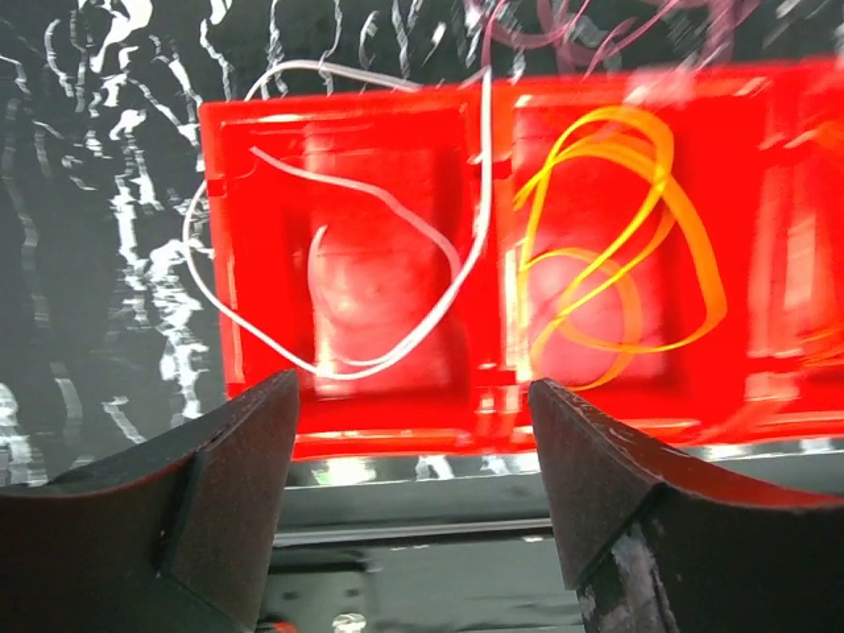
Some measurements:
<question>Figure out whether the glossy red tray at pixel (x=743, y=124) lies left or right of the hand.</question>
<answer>right</answer>
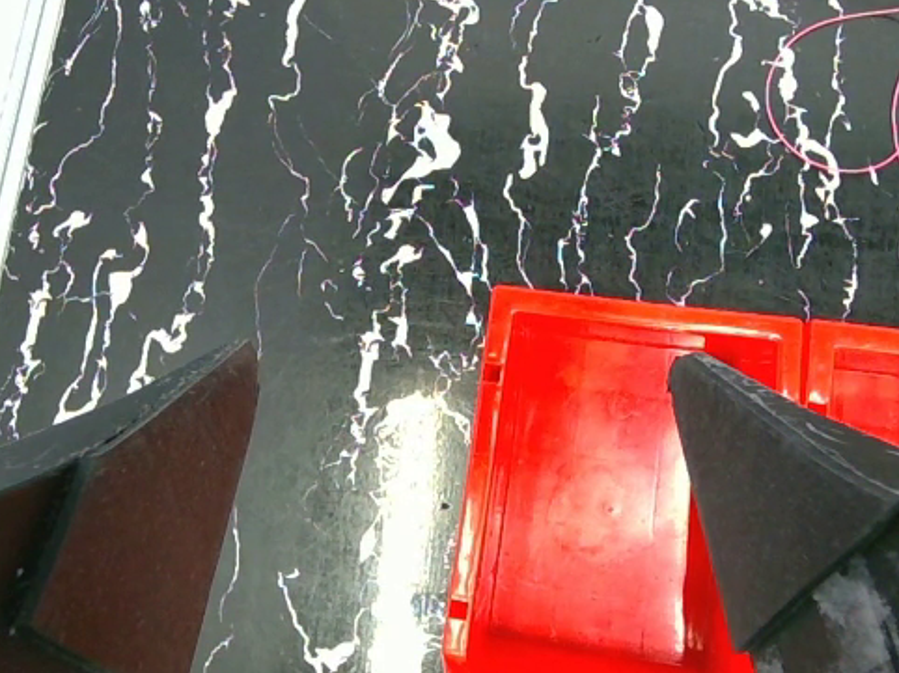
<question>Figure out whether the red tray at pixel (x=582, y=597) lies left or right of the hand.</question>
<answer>right</answer>
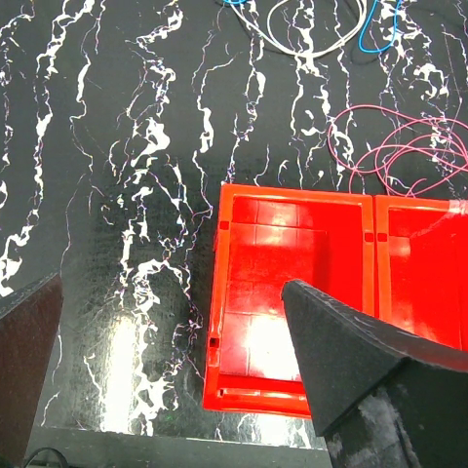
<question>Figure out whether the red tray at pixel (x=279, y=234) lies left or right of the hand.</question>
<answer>right</answer>
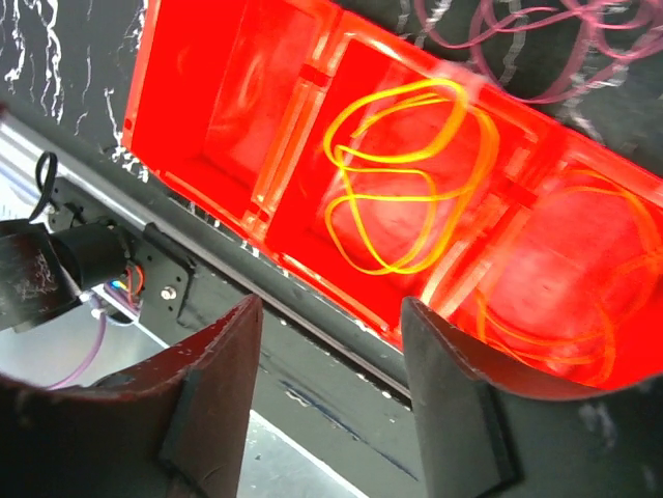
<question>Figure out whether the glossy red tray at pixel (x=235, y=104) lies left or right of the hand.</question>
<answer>left</answer>
